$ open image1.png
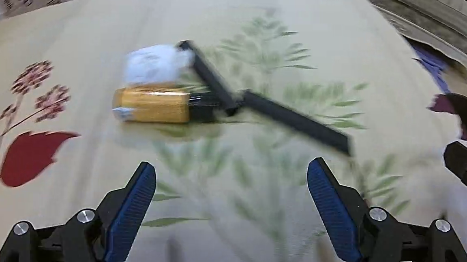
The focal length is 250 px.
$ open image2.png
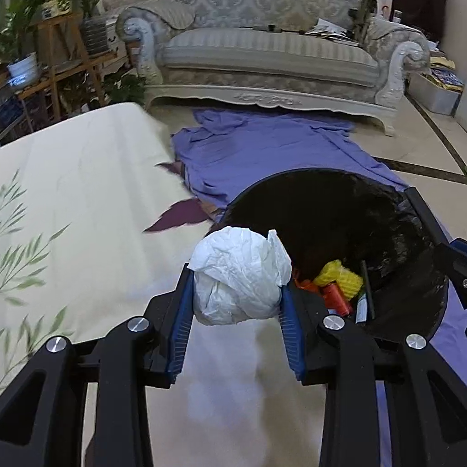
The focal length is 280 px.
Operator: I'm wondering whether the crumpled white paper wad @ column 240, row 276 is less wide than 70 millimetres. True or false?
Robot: true
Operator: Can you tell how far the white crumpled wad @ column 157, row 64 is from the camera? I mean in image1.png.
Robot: The white crumpled wad @ column 157, row 64 sits about 168 millimetres away.
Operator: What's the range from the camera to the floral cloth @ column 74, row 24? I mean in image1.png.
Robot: Somewhere near 276 millimetres.
